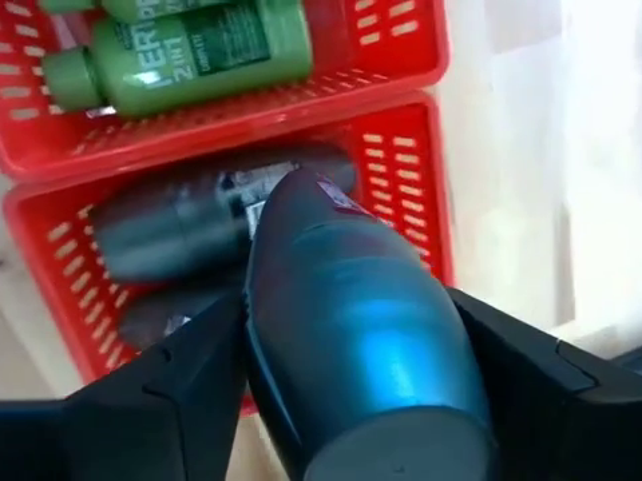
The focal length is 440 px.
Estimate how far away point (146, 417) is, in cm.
5.2
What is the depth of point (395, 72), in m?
0.170
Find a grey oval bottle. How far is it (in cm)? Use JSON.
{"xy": [345, 314], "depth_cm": 6.9}
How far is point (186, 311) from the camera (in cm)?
17.5
